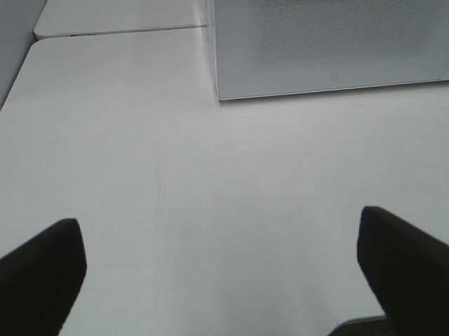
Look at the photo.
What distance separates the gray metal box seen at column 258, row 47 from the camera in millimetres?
Roughly 475 mm
